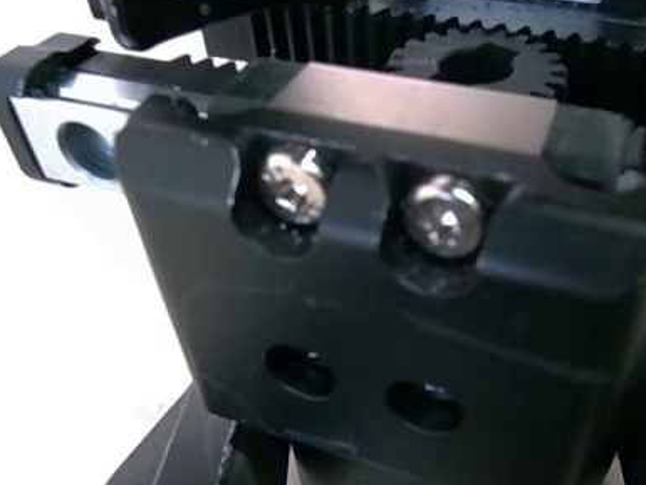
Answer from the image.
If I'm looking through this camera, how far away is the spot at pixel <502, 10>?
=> 6.9 cm
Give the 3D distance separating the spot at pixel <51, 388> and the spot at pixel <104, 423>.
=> 1.4 cm
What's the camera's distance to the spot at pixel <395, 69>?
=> 6.1 cm
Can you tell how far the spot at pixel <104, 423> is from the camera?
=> 11.1 cm
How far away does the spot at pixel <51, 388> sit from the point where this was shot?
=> 11.8 cm
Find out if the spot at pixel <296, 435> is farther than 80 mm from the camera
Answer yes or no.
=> no
